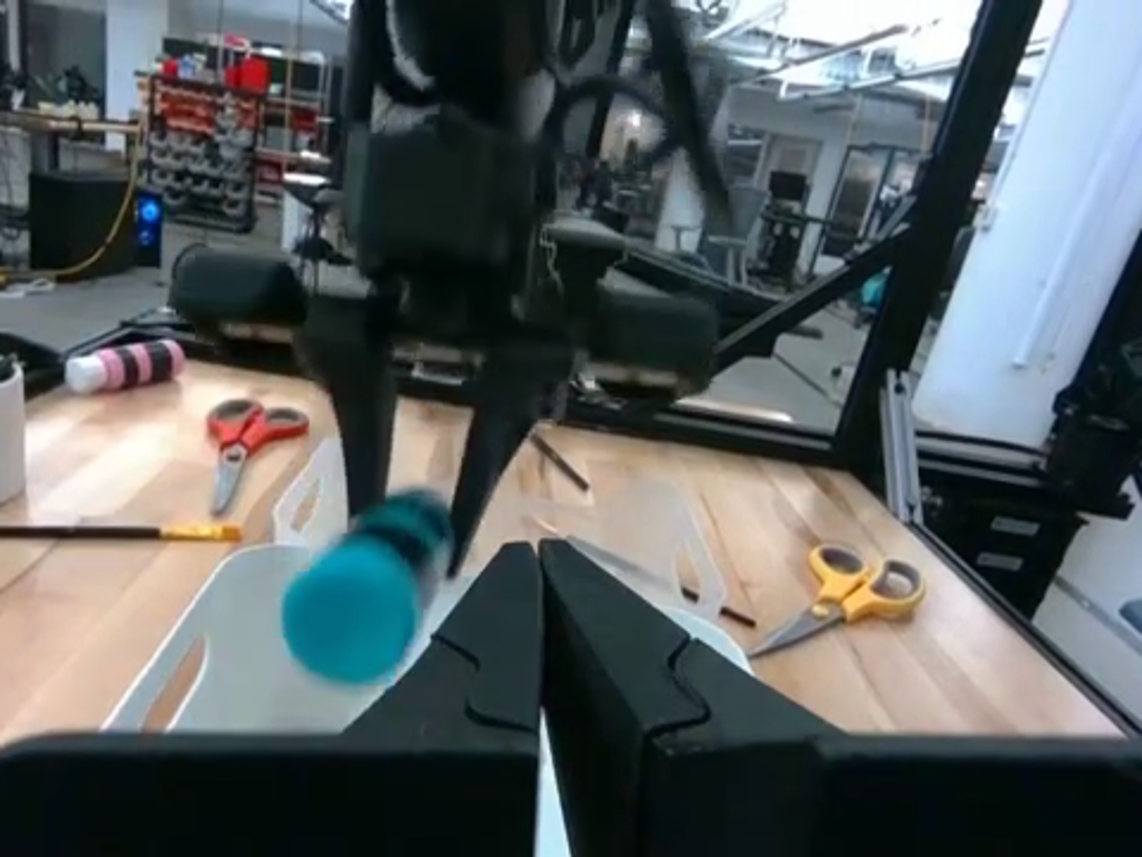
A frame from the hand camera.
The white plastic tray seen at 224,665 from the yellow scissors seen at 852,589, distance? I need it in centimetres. Approximately 40.1 centimetres.
